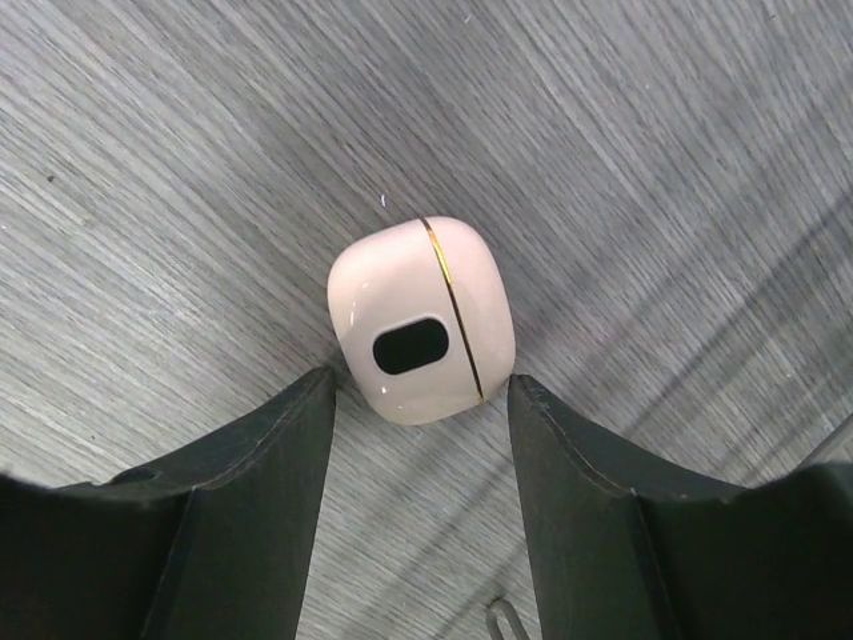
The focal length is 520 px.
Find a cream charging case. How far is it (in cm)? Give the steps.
Pixel: (419, 307)
Edges: (392, 229), (454, 413)
Apparent size = √((454 - 392)² + (413 - 229)²) = 194 px
Physical size ≈ 5.3 cm
Depth = focal length × physical size / apparent size = 520 × 5.3 / 194 = 14.2 cm
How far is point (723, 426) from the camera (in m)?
0.193
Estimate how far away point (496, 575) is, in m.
0.192
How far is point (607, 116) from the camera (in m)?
0.146
